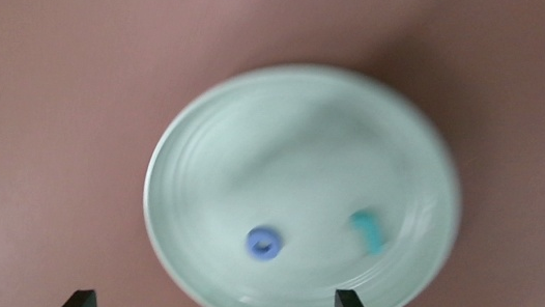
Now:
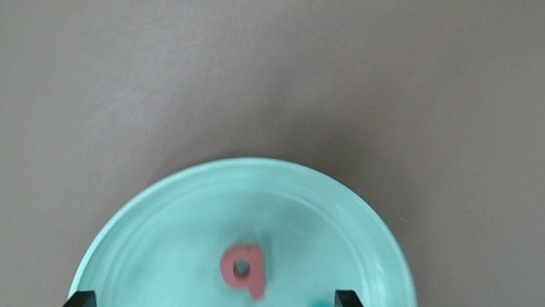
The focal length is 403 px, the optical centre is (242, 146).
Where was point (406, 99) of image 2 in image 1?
[527, 38]
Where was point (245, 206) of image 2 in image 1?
[318, 113]
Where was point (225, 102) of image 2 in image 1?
[323, 5]
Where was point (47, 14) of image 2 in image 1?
out of view
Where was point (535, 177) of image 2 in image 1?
out of view
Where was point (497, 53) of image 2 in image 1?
out of view
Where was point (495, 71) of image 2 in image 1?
out of view
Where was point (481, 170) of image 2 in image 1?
out of view
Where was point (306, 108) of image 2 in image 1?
[407, 27]
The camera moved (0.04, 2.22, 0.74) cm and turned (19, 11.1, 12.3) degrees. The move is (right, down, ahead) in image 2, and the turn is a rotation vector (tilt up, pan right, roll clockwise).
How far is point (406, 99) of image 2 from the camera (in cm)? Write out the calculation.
Match in image 1: (527, 38)
Lens distortion: small
Corrected for the turn = (527, 38) rotated by (-19, -11.1, -12.3) degrees = (402, 135)
Parallax in y = 135 − 99 = 36 px
Pixels from centre = 135 − 146 = -11 px
Depth = (focal length × move down − pixels from centre × move ahead) / parallax = (403 × 2.22 − (-11) × 0.74) / 36 = (894.66 − (-8.14)) / 36 = 902.8 / 36 = 25.1 cm
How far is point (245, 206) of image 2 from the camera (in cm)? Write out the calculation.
Match in image 1: (318, 113)
Lens distortion: small
Corrected for the turn = (318, 113) rotated by (-19, -11.1, -12.3) degrees = (246, 240)
Parallax in y = 240 − 206 = 34 px
Pixels from centre = 240 − 146 = 94 px
Depth = (focal length × move down − pixels from centre × move ahead) / parallax = (403 × 2.22 − 94 × 0.74) / 34 = (894.66 − 69.56) / 34 = 825.1 / 34 = 24.3 cm
